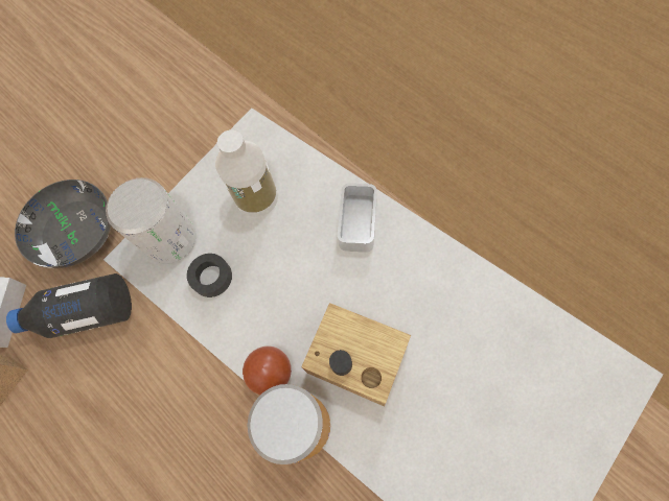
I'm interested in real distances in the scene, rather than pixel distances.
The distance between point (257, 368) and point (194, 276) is 16.2 cm.
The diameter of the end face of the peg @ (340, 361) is 2.4 cm.
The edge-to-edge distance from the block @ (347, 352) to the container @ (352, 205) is 8.6 cm.
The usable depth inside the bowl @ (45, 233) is 3.0 cm.
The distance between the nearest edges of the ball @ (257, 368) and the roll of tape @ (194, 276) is 9.7 cm.
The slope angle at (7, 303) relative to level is 89°.
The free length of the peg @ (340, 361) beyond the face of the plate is 2.5 cm.
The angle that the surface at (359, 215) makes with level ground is 0°.
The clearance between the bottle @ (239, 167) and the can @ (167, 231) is 6.4 cm.
